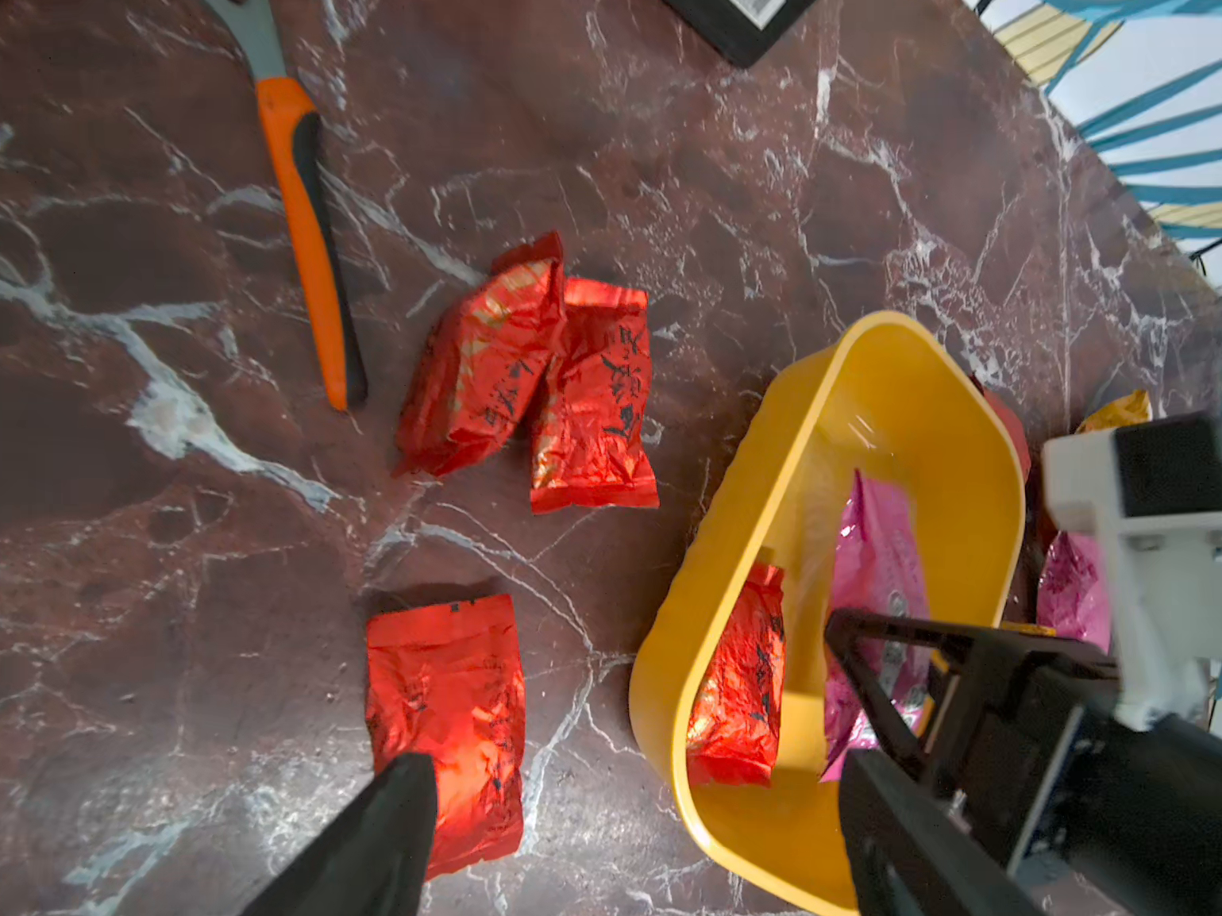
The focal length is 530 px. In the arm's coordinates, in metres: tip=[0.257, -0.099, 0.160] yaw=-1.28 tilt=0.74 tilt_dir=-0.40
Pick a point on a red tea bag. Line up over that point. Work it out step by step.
Red tea bag: pixel (445, 720)
Going straight down, the gripper lands at: (468, 632)
Gap right in the picture ≈ -0.010 m
Gap up in the picture ≈ -0.027 m
Picture right, in the arm's axes = (cos(yaw), sin(yaw)) = (cos(-1.28), sin(-1.28)) = (0.287, -0.958)
Picture up, in the arm's axes = (-sin(yaw), cos(yaw)) = (0.958, 0.287)
Move = gap right × picture right + gap up × picture up = -0.010 × (0.287, -0.958) + (-0.027) × (0.958, 0.287) = (-0.029, 0.002) m
Goal = tip + move = (0.257, -0.099) + (-0.029, 0.002) = (0.228, -0.097) m
Distance to move = √((-0.029)² + 0.002²) = 0.029 m
Lined up to begin with (within 0.02 m)? 0.029 ≥ 0.02, so no
